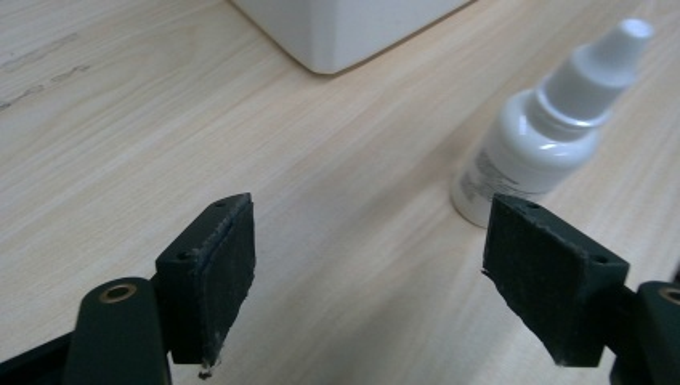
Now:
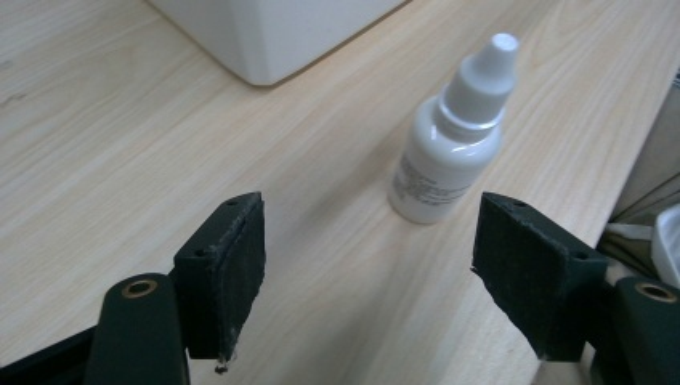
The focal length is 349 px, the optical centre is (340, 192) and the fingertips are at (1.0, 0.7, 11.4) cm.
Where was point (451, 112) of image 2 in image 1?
[550, 104]
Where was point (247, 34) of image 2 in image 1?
[321, 17]
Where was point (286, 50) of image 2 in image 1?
[356, 37]
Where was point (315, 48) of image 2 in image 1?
[381, 39]
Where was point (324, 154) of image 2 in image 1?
[385, 148]
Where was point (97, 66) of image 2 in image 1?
[159, 43]
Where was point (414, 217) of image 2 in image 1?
[480, 220]
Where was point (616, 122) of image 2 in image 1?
out of view
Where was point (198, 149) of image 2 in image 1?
[255, 133]
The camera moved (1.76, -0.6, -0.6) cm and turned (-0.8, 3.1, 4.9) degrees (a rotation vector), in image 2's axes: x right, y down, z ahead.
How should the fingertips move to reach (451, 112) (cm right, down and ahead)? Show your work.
In image 1: (550, 104)
Lens distortion: small
Corrected for the turn = (550, 104) rotated by (0.8, -3.1, -4.9) degrees = (518, 85)
Disparity in x = 518 - 451 = 67 px
Pixels from centre = 518 - 340 = 178 px
Depth = (focal length * move right - pixels from centre * move ahead) / disparity = (349 * 1.76 - 178 * (-0.6)) / 67 = (614.24 - (-106.8)) / 67 = 721.04 / 67 = 10.8 cm
Right of the camera = (x - centre x) * depth / focal length = (451 - 340) * 10.8 / 349 = 3.4 cm
Down from the camera = (y - centre y) * depth / focal length = (112 - 192) * 10.8 / 349 = -2.5 cm
From the fingertips = (right, down, depth) - fingertips = (3.4, -2.5, 10.8) - (1.0, 0.7, 11.4) = (2.4, -3.2, -0.6) cm
Between the fingers? no
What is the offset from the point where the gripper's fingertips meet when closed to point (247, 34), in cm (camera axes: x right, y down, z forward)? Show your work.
In image 1: (321, 17)
Lens distortion: small
Corrected for the turn = (321, 17) rotated by (0.8, -3.1, -4.9) degrees = (286, 13)
Disparity in x = 286 - 247 = 39 px
Pixels from centre = 286 - 340 = -54 px
Depth = (focal length * move right - pixels from centre * move ahead) / disparity = (349 * 1.76 - (-54) * (-0.6)) / 39 = (614.24 - 32.4) / 39 = 581.84 / 39 = 14.9 cm
Right of the camera = (x - centre x) * depth / focal length = (247 - 340) * 14.9 / 349 = -4.0 cm
Down from the camera = (y - centre y) * depth / focal length = (34 - 192) * 14.9 / 349 = -6.7 cm
From the fingertips = (right, down, depth) - fingertips = (-4.0, -6.7, 14.9) - (1.0, 0.7, 11.4) = (-5.0, -7.4, 3.5) cm
Between the fingers? no
